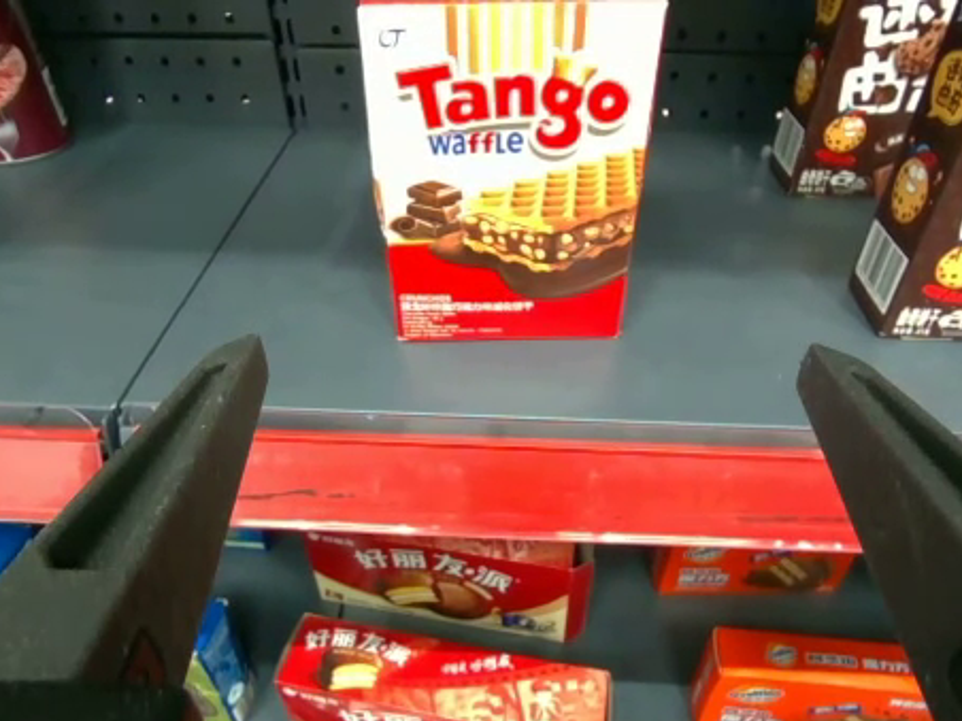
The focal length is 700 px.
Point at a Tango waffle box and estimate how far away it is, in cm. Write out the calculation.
Position in the image: (507, 81)
Edges: (373, 170), (643, 170)
Size in the image = 643 − 373 = 270 px
Actual size ≈ 9.4 cm
Distance from the camera = focal length × actual size / size in the image = 700 × 9.4 / 270 = 24.4 cm
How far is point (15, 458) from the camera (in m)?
0.262
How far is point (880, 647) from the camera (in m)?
0.488
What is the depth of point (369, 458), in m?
0.254
